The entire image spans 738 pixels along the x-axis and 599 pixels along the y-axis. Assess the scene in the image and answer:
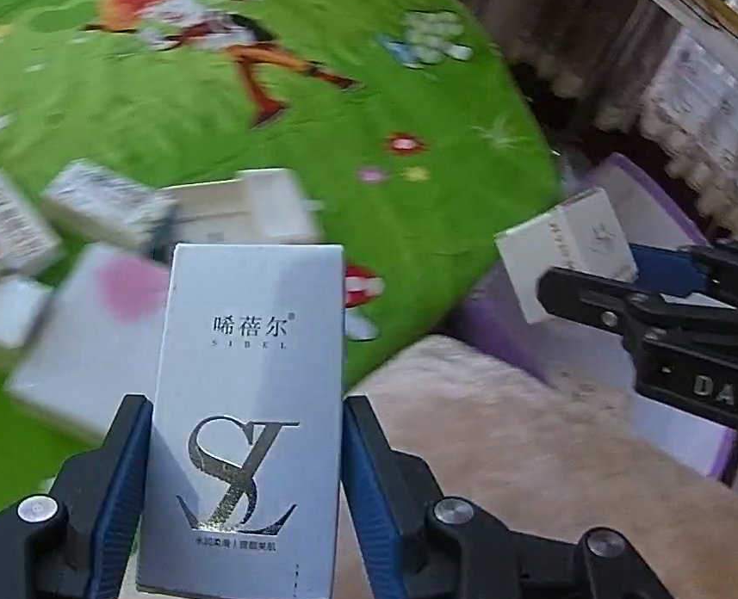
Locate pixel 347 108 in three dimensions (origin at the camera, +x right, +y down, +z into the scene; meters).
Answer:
(-0.013, -0.150, 0.403)

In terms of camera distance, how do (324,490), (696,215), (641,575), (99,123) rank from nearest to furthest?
(641,575)
(324,490)
(99,123)
(696,215)

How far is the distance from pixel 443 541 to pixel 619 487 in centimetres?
15.1

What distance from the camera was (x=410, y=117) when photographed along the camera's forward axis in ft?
1.38

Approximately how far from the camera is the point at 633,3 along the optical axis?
1286mm

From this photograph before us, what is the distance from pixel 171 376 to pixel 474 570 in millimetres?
75

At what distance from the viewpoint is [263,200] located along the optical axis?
298 millimetres

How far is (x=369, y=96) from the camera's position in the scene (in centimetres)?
42.1

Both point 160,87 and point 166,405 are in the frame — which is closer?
point 166,405

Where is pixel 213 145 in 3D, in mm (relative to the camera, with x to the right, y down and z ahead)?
(-104, -106, 341)

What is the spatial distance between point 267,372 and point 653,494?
175 millimetres

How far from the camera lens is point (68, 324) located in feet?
0.69

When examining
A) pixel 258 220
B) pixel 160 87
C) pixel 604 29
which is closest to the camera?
pixel 258 220

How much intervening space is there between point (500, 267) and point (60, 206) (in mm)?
280

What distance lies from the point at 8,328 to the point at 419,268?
0.24m

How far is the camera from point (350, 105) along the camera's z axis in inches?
16.03

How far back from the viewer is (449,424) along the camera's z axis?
222mm

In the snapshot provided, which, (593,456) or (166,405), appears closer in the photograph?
(166,405)

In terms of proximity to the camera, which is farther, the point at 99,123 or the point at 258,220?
the point at 99,123

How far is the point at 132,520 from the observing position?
86 millimetres

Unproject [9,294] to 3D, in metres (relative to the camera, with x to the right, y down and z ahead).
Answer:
(-0.159, 0.000, 0.198)

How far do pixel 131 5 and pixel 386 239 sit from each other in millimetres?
340

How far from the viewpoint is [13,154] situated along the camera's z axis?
28.5cm
